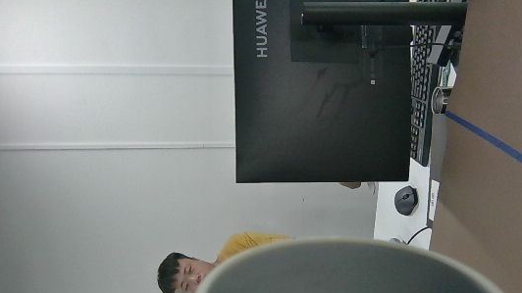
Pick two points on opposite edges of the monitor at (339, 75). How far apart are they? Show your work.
True size ≈ 31.2 cm
Edge pixels: (234, 75), (409, 75)
Apparent size = 409 - 234 = 175 px
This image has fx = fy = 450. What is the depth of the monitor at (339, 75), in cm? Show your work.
Depth = focal length * true size / apparent size = 450 * 31.2 / 175 = 80.2 cm
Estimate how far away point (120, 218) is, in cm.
278.0
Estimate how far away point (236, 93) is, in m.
0.776
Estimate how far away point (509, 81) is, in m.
0.557
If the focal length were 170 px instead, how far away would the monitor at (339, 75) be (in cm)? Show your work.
Depth = focal length * true size / apparent size = 170 * 31.2 / 175 = 30.3 cm
